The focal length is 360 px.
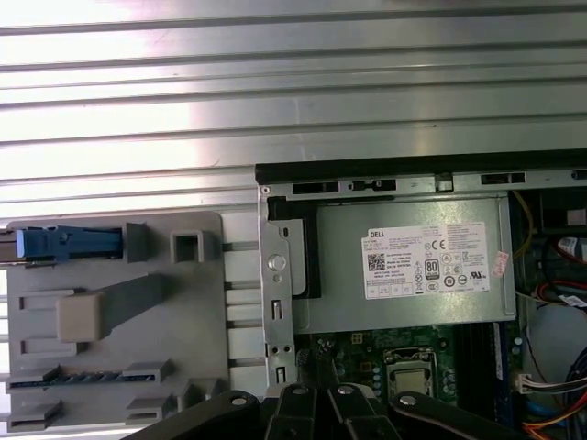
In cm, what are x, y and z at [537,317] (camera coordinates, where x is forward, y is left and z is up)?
(36.6, -24.8, -9.5)

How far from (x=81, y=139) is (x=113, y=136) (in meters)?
0.034

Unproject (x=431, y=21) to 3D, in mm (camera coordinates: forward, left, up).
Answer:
(387, -148, 218)

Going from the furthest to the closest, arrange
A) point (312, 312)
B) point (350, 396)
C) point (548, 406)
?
point (548, 406), point (312, 312), point (350, 396)

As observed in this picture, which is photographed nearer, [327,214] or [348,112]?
[327,214]

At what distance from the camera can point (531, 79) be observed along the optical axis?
38.7cm

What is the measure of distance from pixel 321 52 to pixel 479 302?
0.965 feet

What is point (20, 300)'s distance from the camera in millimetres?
353

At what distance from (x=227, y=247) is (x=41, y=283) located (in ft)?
0.620

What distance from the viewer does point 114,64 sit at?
0.378 meters

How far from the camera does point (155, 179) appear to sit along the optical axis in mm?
376

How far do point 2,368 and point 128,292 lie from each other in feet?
0.678

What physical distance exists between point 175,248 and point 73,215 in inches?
5.17

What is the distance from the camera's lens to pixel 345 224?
0.719 feet

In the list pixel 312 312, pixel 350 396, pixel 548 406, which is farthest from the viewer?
pixel 548 406

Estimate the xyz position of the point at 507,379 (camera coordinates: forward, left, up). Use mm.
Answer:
(329, -196, -143)

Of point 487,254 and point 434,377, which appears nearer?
point 487,254

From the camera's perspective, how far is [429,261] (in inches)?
8.67

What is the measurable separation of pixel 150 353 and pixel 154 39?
32.6 cm

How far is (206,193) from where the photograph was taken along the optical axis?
1.236 feet

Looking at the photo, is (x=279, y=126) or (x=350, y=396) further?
(x=279, y=126)

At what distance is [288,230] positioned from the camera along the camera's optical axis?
0.207 metres

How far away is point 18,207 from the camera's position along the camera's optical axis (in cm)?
37.2
